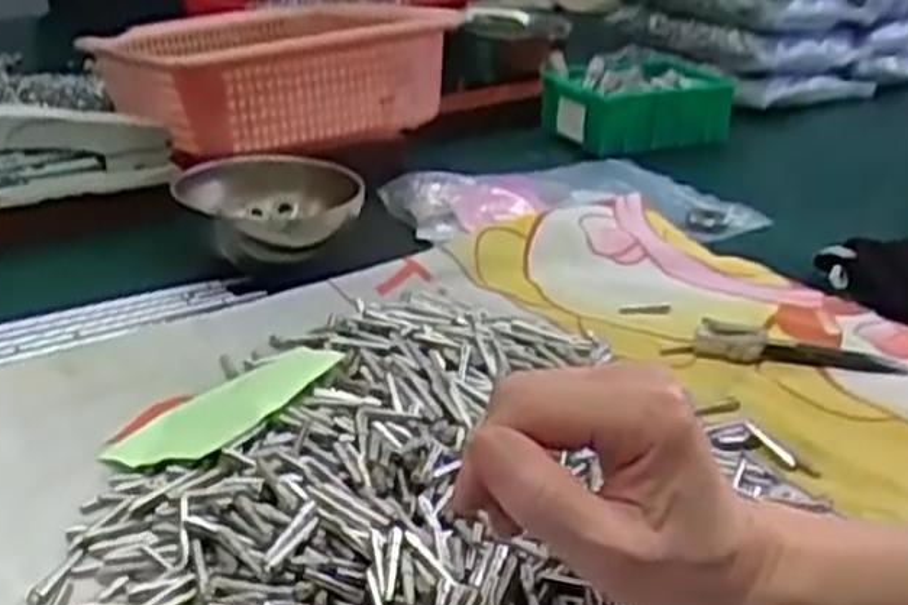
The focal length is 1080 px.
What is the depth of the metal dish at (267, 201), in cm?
63.7
